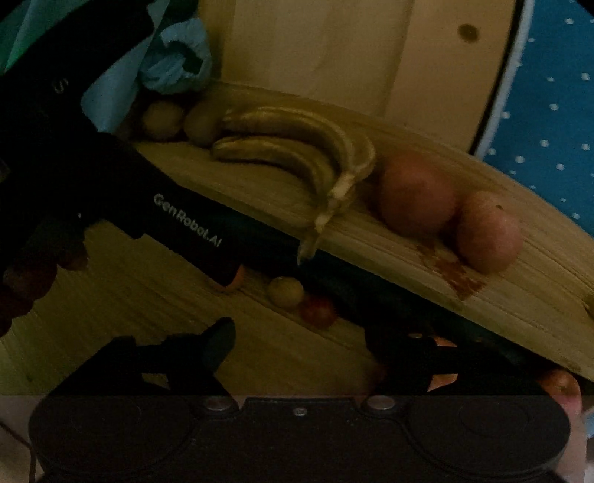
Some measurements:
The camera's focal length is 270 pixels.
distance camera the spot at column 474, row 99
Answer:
18.1 centimeters.
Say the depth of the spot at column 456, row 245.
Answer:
20.6 centimeters.
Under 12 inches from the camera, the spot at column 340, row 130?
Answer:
Yes.
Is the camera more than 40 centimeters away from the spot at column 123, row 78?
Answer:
No.
